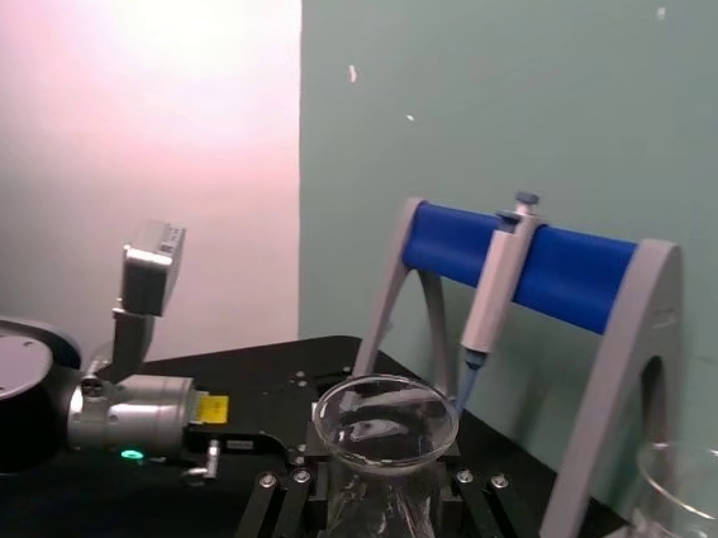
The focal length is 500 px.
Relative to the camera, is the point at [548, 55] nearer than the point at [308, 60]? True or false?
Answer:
true
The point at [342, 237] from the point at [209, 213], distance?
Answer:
11 inches
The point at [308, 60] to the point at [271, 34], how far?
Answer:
3 inches
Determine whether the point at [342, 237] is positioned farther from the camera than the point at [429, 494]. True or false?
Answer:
true
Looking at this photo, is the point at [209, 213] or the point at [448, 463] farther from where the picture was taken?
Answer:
the point at [209, 213]
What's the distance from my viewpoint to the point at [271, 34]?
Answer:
38 inches
